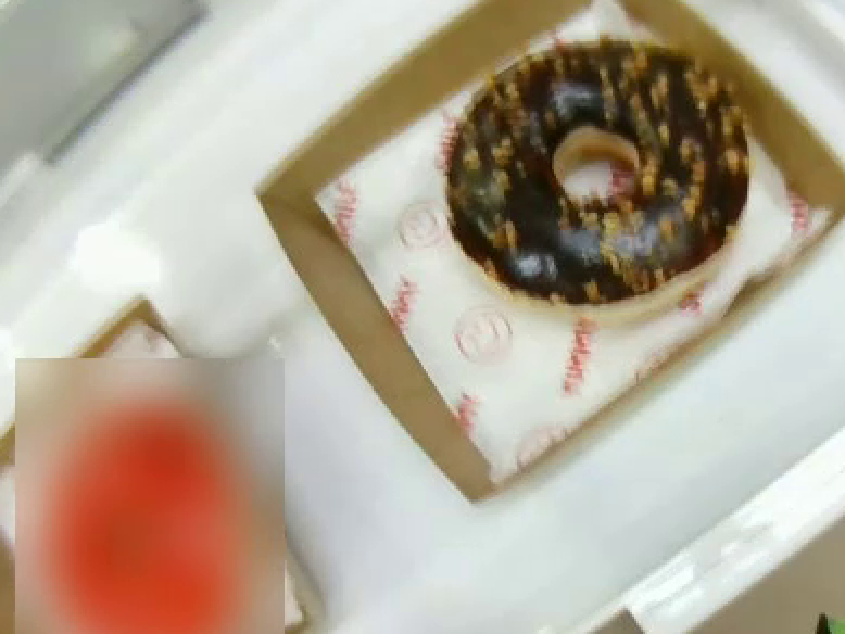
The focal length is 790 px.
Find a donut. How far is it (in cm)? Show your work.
Position in the image: (628, 100)
Edge pixels: (450, 160), (747, 189)
Apparent span = √((747 - 450)² + (189 - 160)²) = 298 px
Real span ≈ 8.8 cm
Distance = focal length × real span / apparent span = 790 × 8.8 / 298 = 23.3 cm
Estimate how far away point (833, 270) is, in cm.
23.1
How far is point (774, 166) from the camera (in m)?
0.231
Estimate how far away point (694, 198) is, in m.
0.207
